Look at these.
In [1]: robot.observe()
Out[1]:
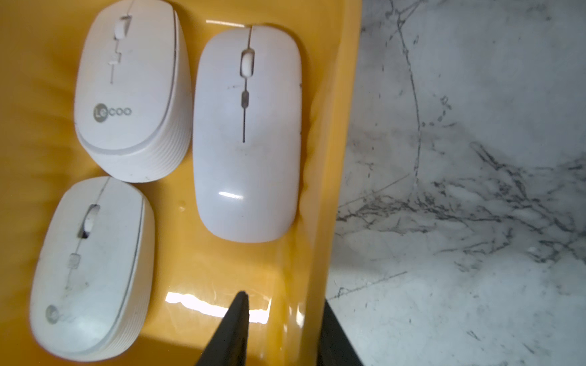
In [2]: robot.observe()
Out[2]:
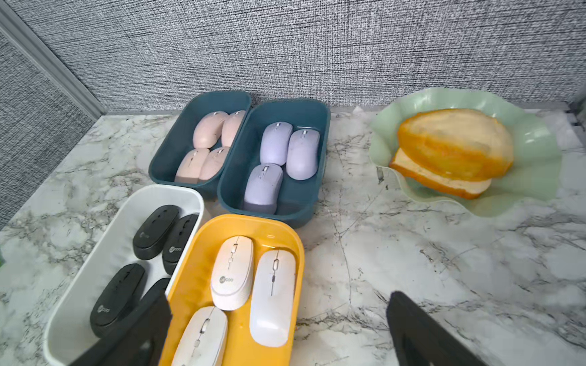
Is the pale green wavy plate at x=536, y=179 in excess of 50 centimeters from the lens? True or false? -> False
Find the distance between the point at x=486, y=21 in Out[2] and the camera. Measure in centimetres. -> Roughly 35 centimeters
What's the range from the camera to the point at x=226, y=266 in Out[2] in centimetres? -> Roughly 32 centimeters
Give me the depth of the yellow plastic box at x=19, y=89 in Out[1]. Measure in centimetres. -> Roughly 11 centimeters
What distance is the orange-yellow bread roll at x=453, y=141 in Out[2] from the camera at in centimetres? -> Roughly 31 centimeters
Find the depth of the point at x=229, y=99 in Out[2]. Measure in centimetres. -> Roughly 52 centimeters
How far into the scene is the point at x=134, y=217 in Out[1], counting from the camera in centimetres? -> Roughly 12 centimeters
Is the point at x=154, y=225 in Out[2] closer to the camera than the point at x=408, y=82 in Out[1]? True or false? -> False
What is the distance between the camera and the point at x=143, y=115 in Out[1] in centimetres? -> Roughly 11 centimeters
